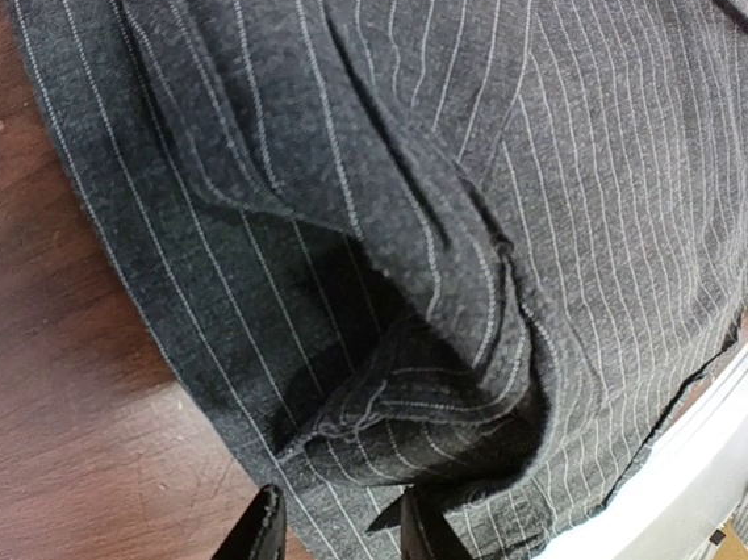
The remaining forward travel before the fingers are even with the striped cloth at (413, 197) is 0.7 centimetres.
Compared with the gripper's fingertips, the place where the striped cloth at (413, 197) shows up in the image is higher.
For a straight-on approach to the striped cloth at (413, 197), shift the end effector 1.1 centimetres to the right and 6.9 centimetres up.
